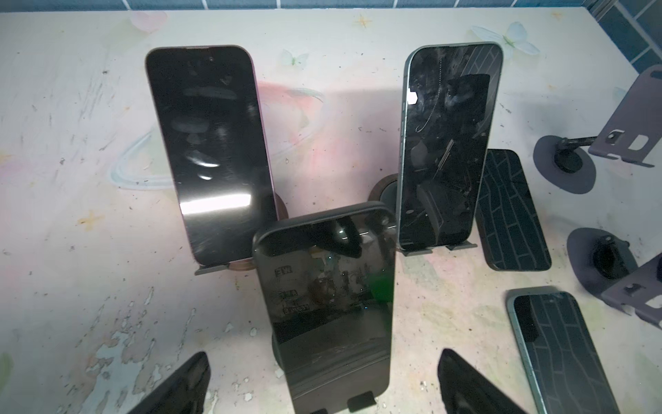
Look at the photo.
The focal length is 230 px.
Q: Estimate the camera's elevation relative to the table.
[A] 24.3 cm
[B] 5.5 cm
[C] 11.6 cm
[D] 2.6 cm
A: [A]
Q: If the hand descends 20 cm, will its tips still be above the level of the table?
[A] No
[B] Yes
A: [A]
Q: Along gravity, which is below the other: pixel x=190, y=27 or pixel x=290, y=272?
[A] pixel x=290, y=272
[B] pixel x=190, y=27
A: [B]
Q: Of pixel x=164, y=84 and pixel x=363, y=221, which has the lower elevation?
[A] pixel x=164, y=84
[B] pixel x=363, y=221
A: [A]
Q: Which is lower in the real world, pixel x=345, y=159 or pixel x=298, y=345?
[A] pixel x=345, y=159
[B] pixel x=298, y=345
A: [A]
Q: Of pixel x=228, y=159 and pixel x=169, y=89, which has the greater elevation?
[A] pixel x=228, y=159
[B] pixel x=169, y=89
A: [B]
